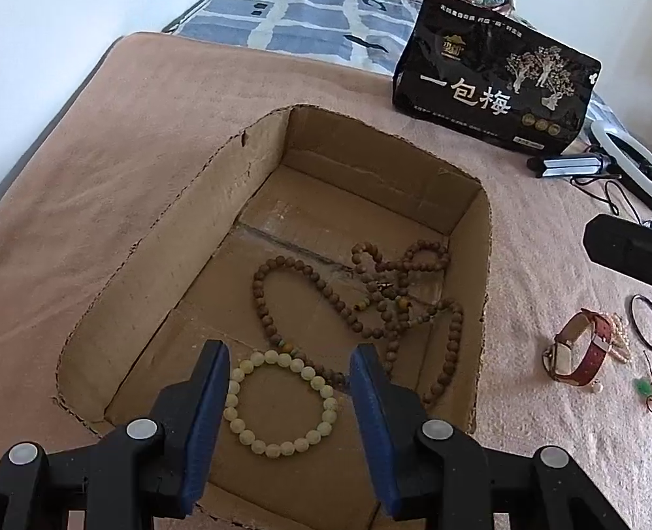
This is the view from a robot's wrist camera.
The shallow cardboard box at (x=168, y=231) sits 0.204 m from the camera.
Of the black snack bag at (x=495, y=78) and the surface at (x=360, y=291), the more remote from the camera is the black snack bag at (x=495, y=78).
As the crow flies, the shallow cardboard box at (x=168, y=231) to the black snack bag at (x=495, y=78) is 0.384 m.
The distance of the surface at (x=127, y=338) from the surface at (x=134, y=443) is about 0.136 m.
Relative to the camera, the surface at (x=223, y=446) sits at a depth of 0.189 m.
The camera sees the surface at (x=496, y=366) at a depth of 0.262 m.
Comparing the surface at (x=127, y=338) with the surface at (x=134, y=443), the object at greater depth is the surface at (x=127, y=338).
